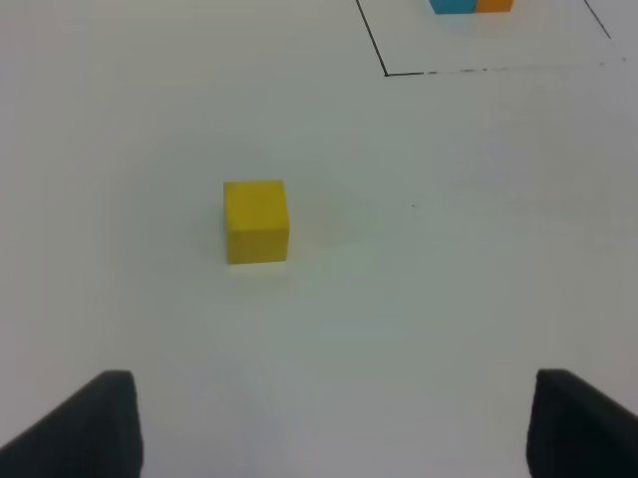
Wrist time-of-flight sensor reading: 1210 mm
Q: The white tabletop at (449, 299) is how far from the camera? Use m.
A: 0.396 metres
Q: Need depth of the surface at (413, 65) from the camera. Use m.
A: 0.522 metres
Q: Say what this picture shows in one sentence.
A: A yellow block sits on a pale, smooth surface, with a blue block and an orange block partly visible at the top edge.
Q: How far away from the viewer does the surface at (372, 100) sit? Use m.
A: 0.495 metres
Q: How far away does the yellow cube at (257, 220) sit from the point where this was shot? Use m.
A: 0.377 metres
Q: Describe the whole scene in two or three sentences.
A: A yellow block rests on a plain, light grey-white surface between two dark gripper fingers that show at the bottom corners. Near the top, thin black lines mark out an area, and a blue block and an orange block sit side by side inside it, cut off by the edge of the photo.
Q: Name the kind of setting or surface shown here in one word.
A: Tabletop
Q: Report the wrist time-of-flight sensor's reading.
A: The wrist time-of-flight sensor reads 1210 mm.
